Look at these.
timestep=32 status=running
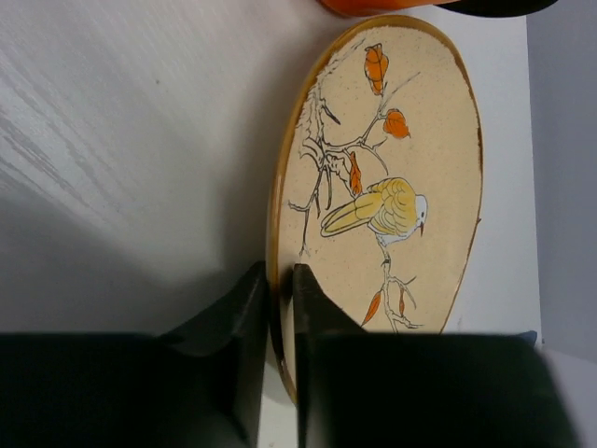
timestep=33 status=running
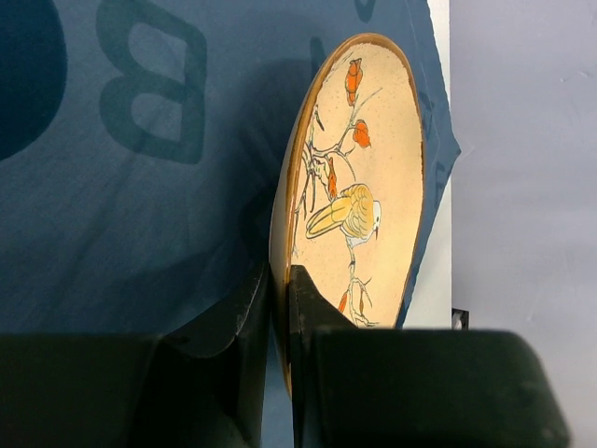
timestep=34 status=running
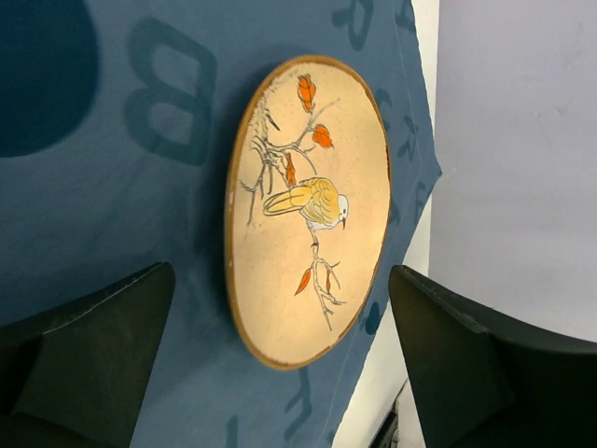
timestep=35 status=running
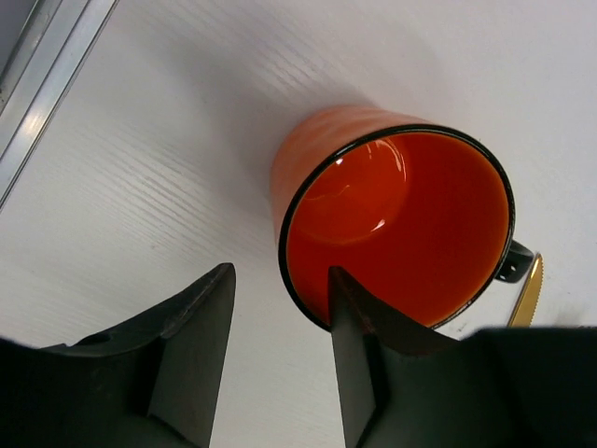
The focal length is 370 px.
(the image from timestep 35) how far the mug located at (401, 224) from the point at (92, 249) About 6.6 inches
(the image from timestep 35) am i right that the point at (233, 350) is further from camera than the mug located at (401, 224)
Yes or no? Yes
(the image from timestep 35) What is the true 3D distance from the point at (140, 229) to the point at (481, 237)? About 6.6 inches
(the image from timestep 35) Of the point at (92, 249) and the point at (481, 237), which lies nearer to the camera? The point at (481, 237)
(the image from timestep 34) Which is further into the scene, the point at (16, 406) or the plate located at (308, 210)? The plate located at (308, 210)
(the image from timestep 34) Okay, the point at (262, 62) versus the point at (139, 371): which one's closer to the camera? The point at (139, 371)
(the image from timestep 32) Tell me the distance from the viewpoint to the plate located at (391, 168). About 7.6 inches
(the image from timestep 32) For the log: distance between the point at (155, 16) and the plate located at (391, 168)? About 5.2 inches
